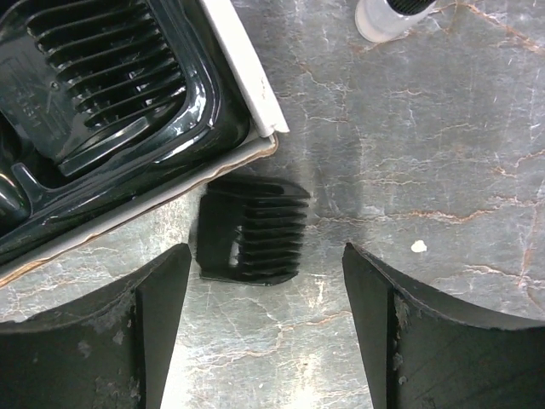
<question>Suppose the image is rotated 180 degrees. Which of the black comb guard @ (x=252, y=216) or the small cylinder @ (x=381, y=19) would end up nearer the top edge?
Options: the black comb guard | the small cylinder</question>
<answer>the black comb guard</answer>
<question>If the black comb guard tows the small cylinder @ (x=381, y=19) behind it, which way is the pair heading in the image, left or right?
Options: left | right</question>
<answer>left</answer>
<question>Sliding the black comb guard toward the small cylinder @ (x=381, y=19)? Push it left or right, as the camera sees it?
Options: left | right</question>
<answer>right</answer>
